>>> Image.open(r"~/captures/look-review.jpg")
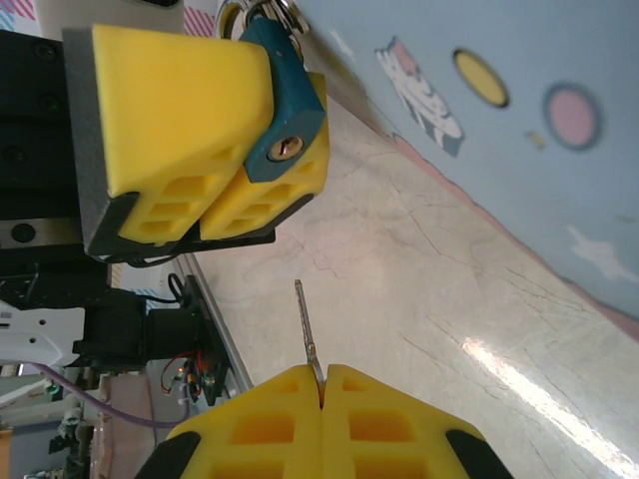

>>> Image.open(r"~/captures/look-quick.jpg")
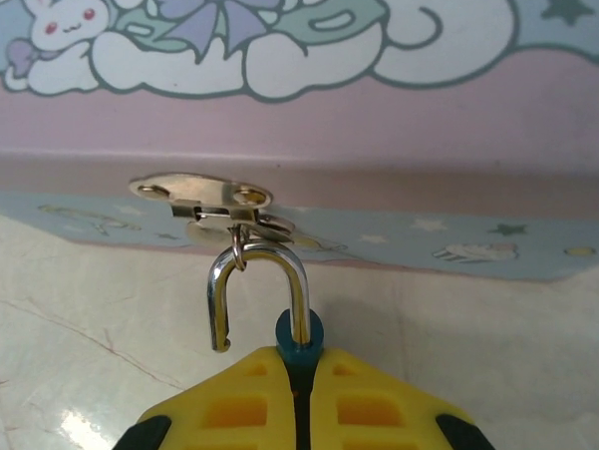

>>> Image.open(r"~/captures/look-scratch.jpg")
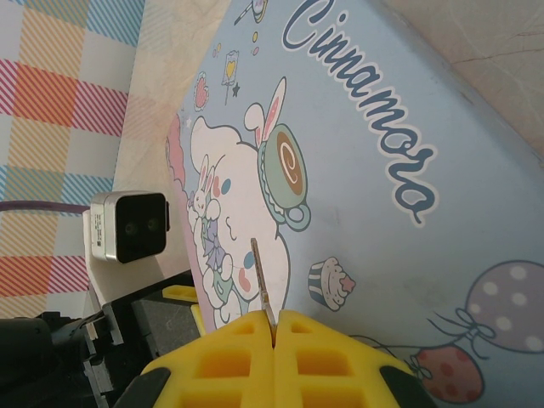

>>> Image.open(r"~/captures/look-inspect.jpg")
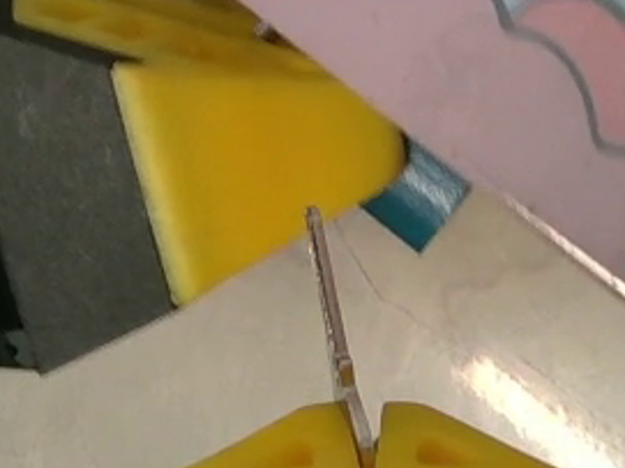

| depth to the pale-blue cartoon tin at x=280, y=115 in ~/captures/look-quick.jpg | 5.4 centimetres |
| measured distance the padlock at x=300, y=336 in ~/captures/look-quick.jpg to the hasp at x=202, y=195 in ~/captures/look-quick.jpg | 3.8 centimetres |
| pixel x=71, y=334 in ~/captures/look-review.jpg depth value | 39.3 centimetres |
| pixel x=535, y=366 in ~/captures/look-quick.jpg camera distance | 10.3 centimetres |
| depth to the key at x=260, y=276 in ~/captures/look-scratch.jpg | 11.5 centimetres |
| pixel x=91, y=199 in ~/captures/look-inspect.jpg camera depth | 12.9 centimetres |
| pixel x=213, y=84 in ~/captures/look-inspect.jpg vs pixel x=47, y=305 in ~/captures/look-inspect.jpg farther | pixel x=47, y=305 in ~/captures/look-inspect.jpg |
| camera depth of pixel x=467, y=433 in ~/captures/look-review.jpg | 6.2 centimetres |
